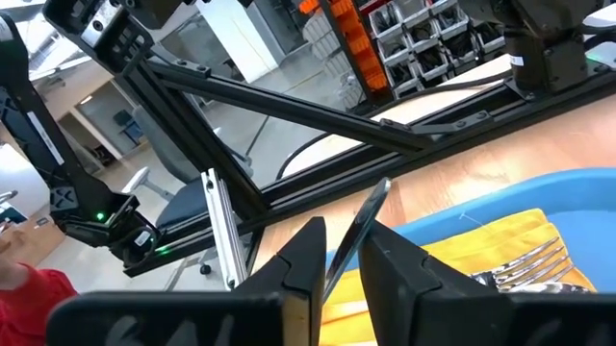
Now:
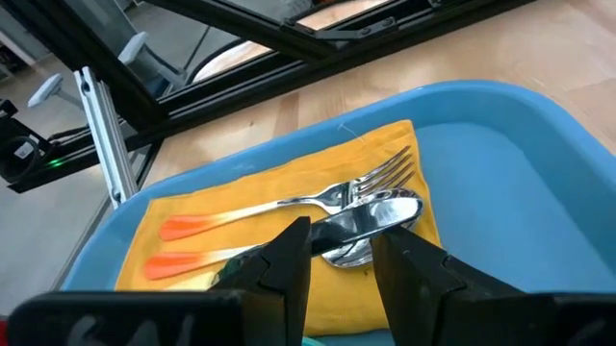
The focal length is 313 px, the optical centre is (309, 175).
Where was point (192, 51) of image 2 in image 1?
[253, 139]
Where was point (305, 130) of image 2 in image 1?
[424, 219]
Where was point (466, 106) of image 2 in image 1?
[600, 193]
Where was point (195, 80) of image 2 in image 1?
[286, 171]
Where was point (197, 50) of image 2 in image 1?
[257, 137]
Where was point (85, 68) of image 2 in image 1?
[210, 170]
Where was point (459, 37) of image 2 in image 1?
[559, 125]
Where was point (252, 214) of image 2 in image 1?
hidden
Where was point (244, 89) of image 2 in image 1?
[344, 180]
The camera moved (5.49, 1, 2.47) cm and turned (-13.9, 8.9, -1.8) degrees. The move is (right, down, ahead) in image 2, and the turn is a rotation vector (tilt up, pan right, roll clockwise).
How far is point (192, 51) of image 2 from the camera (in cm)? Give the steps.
Match in image 1: (253, 139)
Lens distortion: small
Without the rotation = (253, 139) rotated by (13.9, -8.9, 1.8) degrees = (198, 52)
Parallax in x = 198 − 192 = 6 px, too small to triangulate
Depth ≈ 313.7 cm
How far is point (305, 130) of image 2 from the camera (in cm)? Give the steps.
Match in image 1: (424, 219)
Lens distortion: small
Without the rotation = (424, 219) rotated by (13.9, -8.9, 1.8) degrees = (371, 145)
Parallax in x = 371 − 305 = 66 px
Pixels from centre = 371 − 309 = 62 px
Depth = (focal length × move right − pixels from centre × move ahead) / parallax = (313 × 5.49 − 62 × 2.47) / 66 = (1718.37 − 153.14) / 66 = 1565.23 / 66 = 23.7 cm
